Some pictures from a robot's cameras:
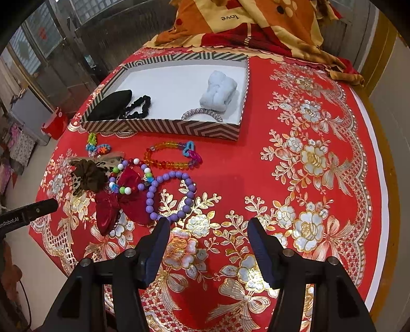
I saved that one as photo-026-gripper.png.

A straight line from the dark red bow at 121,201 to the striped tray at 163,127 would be 12.2 centimeters long.
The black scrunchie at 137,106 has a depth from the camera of 29.1 centimeters.
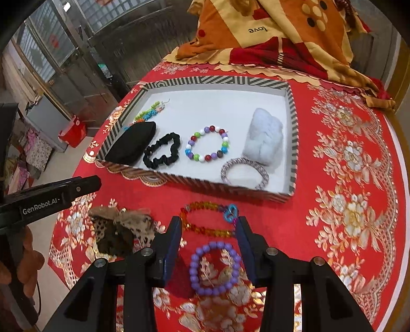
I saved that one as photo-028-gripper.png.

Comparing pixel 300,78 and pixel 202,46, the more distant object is pixel 202,46.
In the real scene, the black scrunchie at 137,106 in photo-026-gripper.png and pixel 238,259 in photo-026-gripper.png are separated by 31.6 centimeters, point to point.
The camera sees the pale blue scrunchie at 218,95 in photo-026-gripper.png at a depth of 22.7 centimeters.
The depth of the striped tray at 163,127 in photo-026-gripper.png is 23.2 centimeters.
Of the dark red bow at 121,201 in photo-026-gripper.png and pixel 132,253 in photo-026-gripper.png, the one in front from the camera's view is pixel 132,253 in photo-026-gripper.png.
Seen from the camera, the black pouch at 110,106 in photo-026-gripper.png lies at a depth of 26.2 centimeters.
